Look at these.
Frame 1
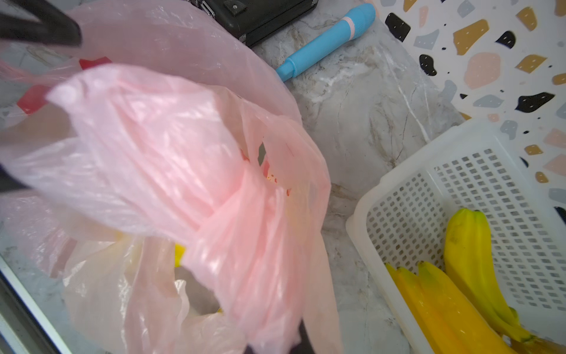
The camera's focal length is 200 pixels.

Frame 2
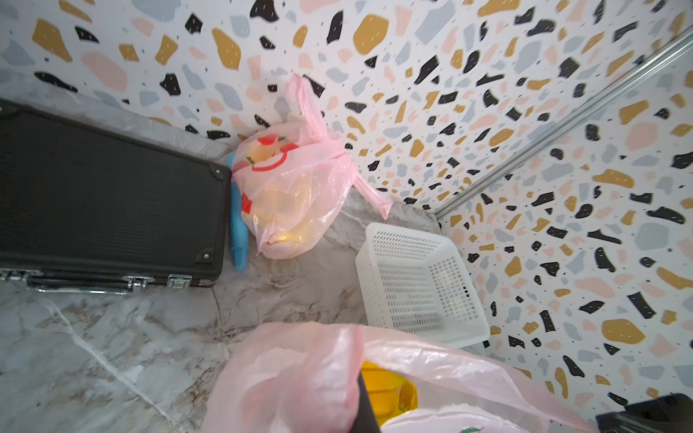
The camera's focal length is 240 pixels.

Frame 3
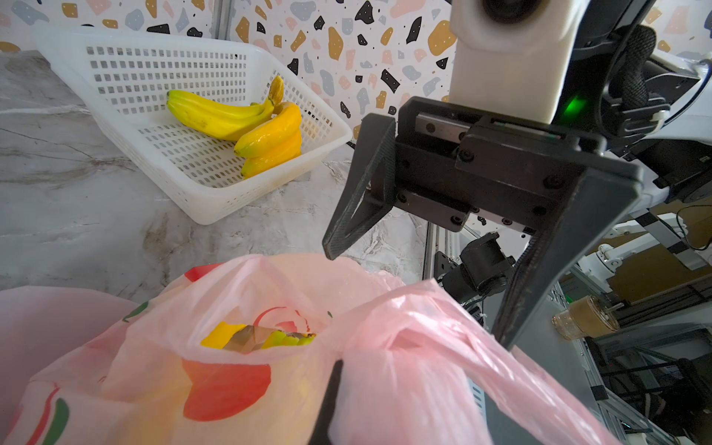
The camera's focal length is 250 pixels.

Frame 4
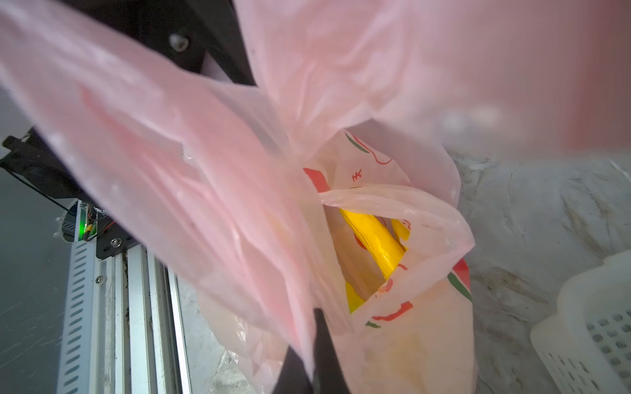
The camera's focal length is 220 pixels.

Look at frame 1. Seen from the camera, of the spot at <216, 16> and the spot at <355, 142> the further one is the spot at <355, 142>.
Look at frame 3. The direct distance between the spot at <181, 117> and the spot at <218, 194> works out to 21.6cm.
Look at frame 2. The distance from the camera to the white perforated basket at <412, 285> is 67.4cm.
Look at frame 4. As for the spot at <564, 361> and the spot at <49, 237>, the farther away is the spot at <49, 237>.
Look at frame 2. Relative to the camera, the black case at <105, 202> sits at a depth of 31.7cm.
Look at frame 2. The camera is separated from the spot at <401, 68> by 49.9cm.
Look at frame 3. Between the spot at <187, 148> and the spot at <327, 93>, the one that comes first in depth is the spot at <187, 148>.
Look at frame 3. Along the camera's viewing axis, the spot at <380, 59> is 61.1cm out.
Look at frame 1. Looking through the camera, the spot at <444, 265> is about 33.1cm away.
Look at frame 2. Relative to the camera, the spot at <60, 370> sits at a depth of 27.3cm.
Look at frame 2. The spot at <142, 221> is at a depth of 33.1cm.
